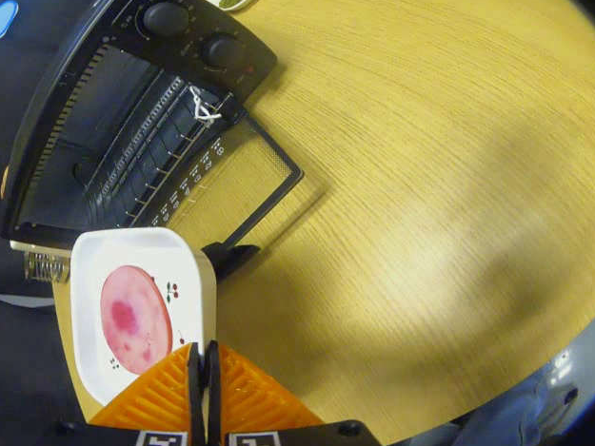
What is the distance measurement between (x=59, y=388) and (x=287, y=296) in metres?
0.823

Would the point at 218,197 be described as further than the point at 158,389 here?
Yes

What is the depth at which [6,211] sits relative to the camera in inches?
8.15

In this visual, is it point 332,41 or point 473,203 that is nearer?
point 473,203

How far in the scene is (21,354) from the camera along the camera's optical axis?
538 millimetres

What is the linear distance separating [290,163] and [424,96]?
0.127 m

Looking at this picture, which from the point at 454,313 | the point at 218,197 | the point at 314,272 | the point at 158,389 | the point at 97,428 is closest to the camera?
the point at 97,428

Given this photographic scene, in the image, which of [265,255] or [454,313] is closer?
[454,313]

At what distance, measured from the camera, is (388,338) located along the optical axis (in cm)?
20.9

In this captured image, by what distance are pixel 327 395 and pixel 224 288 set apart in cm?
14.8

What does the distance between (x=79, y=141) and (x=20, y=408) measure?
0.787 metres

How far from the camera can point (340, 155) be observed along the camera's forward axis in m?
0.246

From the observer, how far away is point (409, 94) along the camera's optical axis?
221 millimetres

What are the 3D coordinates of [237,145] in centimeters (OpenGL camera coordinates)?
(-5.6, 8.7, -29.5)

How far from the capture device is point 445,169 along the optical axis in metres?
0.206

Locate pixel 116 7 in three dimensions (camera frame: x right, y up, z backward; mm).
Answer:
(-114, 186, -145)

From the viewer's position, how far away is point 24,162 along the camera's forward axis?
0.192 meters

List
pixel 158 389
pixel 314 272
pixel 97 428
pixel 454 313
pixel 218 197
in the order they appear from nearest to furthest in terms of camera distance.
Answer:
pixel 97 428, pixel 158 389, pixel 454 313, pixel 314 272, pixel 218 197

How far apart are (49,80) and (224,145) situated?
18.3cm

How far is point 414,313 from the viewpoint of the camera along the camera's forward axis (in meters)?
0.204

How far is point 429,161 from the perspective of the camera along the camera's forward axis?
0.694 feet

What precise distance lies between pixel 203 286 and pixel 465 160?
7.77 inches

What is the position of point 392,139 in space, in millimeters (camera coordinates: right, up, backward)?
(77, 72, -227)
